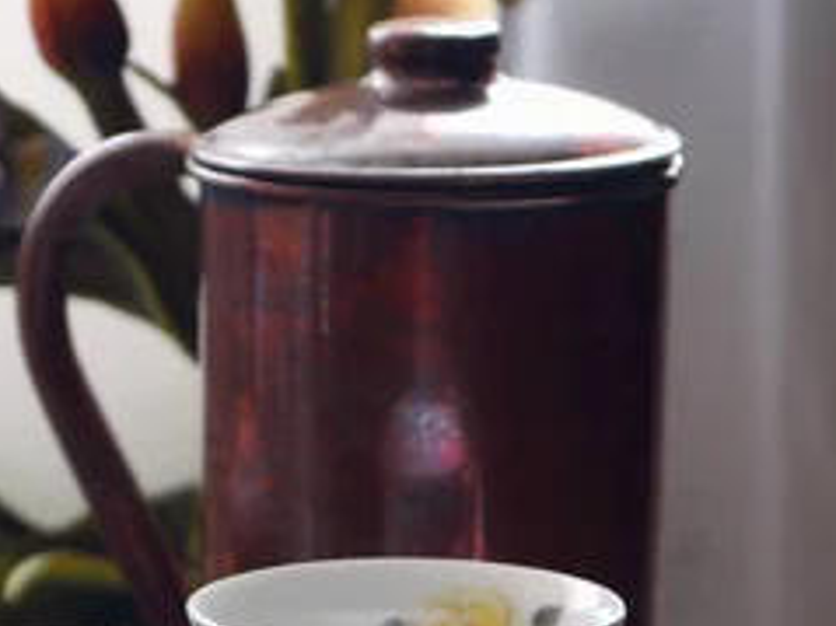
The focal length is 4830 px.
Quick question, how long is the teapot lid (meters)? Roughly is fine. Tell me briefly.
My estimate is 0.10 meters.
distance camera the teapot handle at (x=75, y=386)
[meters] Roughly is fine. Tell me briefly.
The camera is 1.06 meters from the teapot handle at (x=75, y=386).
